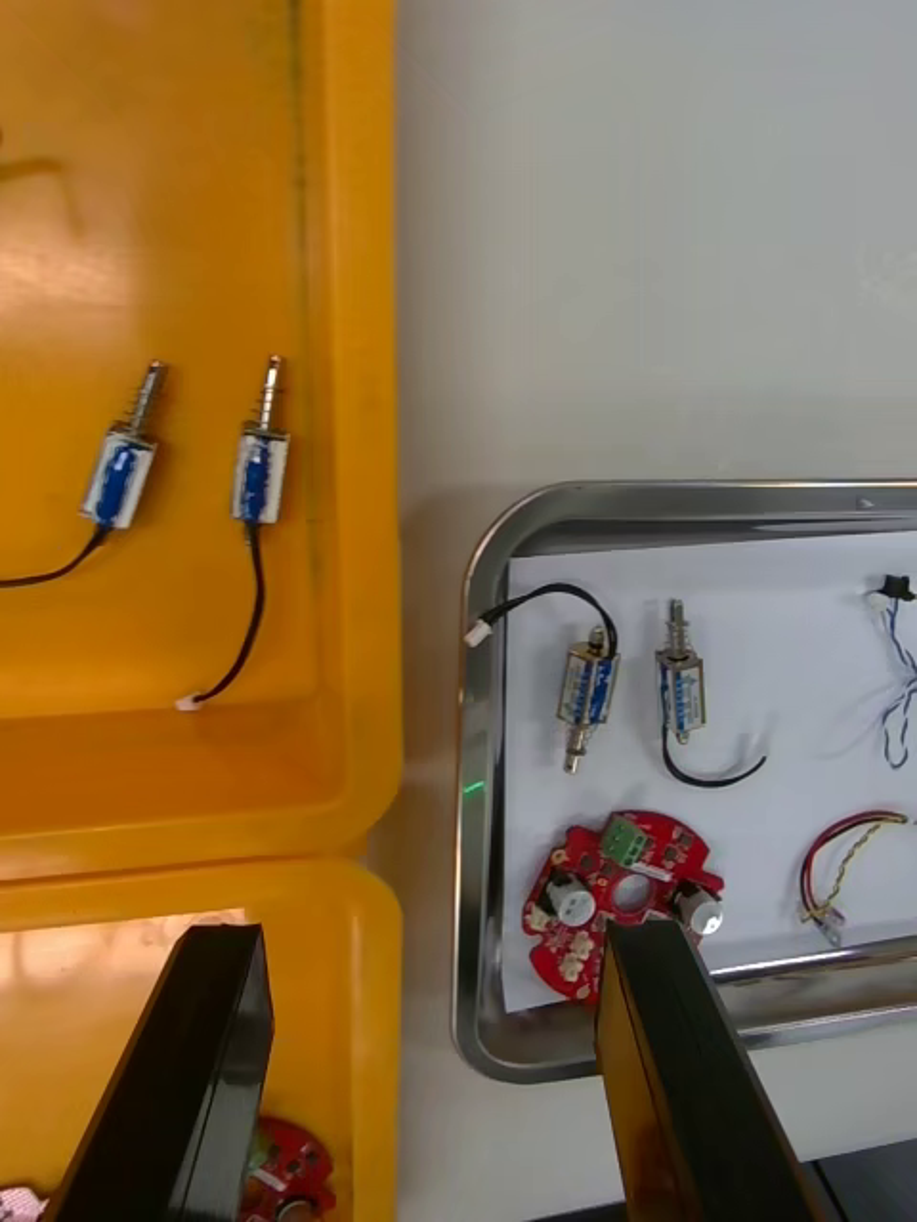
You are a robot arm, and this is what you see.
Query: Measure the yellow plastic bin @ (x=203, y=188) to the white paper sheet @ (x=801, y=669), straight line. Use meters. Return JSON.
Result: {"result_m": 0.287}
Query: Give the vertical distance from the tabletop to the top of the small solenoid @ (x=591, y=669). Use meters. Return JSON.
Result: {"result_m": 0.018}
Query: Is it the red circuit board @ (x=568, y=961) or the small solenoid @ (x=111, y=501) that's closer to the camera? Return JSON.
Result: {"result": "small solenoid"}
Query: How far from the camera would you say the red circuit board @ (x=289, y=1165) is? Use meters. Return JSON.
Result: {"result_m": 0.335}
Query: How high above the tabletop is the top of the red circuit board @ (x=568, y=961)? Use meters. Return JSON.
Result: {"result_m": 0.019}
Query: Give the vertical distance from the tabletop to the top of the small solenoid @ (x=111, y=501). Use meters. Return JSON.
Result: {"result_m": 0.019}
